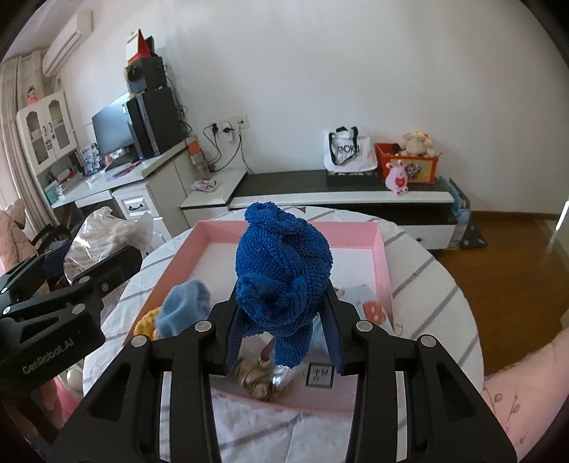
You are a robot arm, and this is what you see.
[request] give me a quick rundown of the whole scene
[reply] A black gripper is holding something over an open pink-edged box of mixed soft items on a covered table, with a second black arm on the left. Behind it are low cabinets along a white wall, with a monitor and a black tower in the left corner. There's a brown wood-look floor on the right.
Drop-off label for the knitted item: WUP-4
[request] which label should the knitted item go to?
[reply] It should go to WUP-4.
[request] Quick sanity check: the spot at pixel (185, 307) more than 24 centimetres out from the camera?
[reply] No
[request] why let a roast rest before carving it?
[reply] Resting lets the juices settle back into the meat so less runs out when you cut it.
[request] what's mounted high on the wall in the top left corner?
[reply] It's a white wall-mounted air conditioner.
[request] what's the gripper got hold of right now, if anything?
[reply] A dark blue knitted item
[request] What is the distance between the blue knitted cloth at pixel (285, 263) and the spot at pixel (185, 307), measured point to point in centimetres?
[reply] Straight line: 12.4 centimetres.
